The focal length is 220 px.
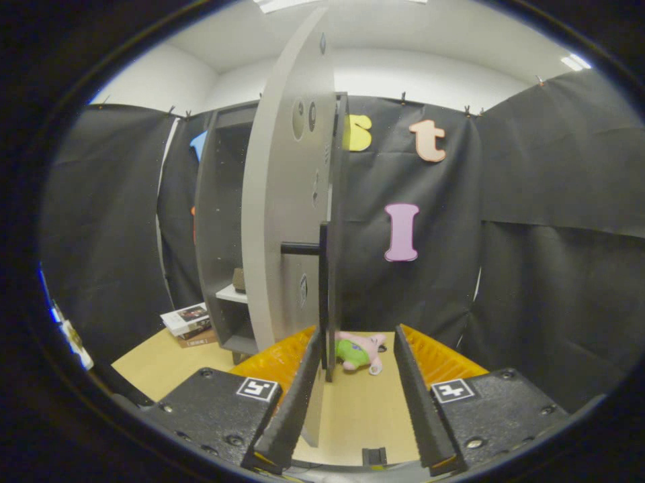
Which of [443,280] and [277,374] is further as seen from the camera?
[443,280]

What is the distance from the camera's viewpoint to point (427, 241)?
922 mm

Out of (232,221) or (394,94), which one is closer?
(232,221)

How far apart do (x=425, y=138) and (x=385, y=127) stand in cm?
19.7

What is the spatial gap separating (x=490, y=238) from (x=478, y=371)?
1.033 metres

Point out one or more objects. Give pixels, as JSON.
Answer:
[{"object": "matt dark bar handle", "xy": [322, 281]}]

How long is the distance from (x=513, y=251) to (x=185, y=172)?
172.9 cm

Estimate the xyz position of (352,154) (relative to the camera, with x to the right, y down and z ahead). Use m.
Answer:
(0.123, -0.456, 0.925)

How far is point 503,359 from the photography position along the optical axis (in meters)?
0.598

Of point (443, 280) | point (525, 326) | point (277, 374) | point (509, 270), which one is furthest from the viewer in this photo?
point (443, 280)

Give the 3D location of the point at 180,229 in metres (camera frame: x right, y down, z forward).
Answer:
(-0.812, -0.088, 1.060)

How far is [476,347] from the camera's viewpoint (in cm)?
81.7

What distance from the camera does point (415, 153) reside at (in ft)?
2.861

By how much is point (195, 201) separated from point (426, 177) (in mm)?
905

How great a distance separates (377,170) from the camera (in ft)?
3.004

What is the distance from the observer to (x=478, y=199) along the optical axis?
84.9 centimetres

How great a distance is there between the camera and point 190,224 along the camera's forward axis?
1.056 metres

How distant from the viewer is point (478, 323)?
84.9 centimetres
